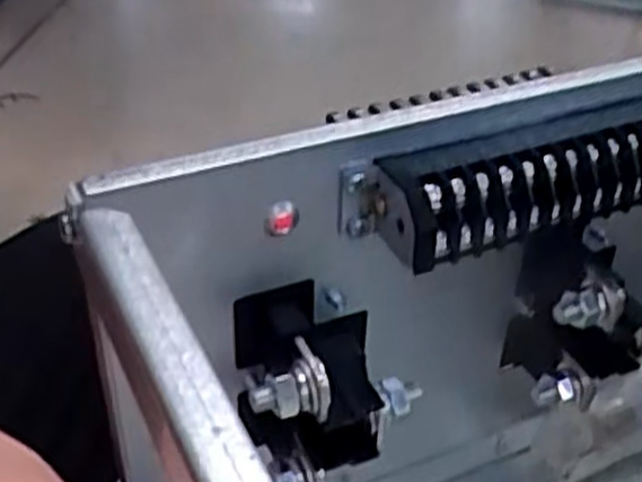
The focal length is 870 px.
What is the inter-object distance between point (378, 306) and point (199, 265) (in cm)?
6.5

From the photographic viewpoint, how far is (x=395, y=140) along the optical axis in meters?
0.249

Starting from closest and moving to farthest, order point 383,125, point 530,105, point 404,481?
point 383,125 < point 530,105 < point 404,481

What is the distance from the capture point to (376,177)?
0.256 metres

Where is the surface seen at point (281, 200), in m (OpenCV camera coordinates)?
(-0.011, -0.011, 0.247)

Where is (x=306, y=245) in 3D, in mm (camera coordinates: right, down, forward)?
(-4, 1, 265)

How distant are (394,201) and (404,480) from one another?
0.459ft

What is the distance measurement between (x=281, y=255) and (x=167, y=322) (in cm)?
9.3

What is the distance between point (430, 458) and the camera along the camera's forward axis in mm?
354

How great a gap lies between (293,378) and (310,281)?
0.034 metres

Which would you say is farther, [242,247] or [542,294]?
[542,294]

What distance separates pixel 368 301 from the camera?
285 mm

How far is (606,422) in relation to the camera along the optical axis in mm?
364

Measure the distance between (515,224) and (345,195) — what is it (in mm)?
51

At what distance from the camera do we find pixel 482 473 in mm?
355

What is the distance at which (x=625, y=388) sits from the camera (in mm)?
374

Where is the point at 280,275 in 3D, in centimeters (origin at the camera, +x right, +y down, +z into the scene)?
(-1.2, 1.1, 26.7)

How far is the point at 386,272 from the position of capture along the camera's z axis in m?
0.279

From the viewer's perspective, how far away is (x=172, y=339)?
169 mm

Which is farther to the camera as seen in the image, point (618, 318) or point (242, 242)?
point (618, 318)

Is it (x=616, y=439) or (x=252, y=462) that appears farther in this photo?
(x=616, y=439)

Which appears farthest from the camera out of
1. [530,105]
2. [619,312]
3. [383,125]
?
[619,312]

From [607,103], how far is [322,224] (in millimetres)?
106
